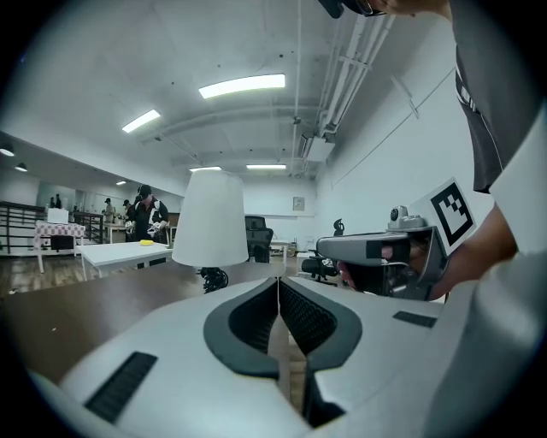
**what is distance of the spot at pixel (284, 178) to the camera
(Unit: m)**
5.08 m

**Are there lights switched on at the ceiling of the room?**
Yes, several ceiling lights are switched on.

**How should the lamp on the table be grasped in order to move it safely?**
It should be held by its dark base or stem rather than by the shade, which may bend or come loose.

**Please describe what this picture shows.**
A fisheye view past a gripper's dark jaws shows a lamp with a white shade on a brown table in a large, white-walled room, with people and other furniture visible.

